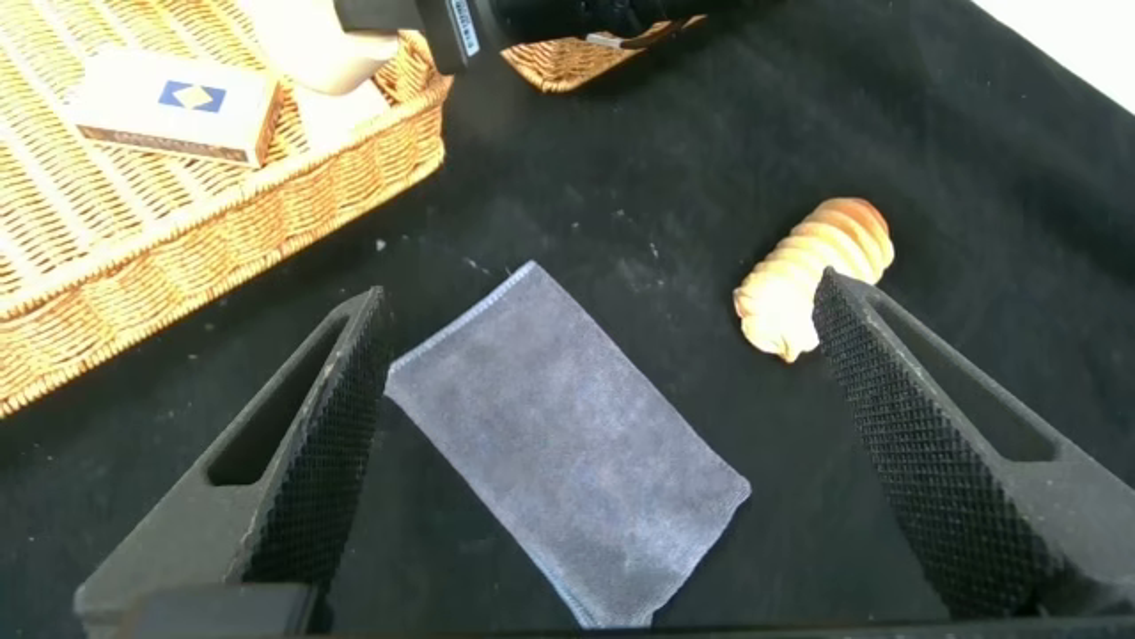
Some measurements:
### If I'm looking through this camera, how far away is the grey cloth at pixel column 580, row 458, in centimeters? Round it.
30 cm.

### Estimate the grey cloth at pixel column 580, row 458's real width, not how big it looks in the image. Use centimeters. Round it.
It's about 11 cm across.

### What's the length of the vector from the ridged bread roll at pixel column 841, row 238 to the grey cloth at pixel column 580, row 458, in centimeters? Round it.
Close to 23 cm.

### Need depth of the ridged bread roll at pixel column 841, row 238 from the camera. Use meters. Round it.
About 0.38 m.

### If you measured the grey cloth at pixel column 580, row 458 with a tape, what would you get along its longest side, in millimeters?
I'd guess 178 mm.

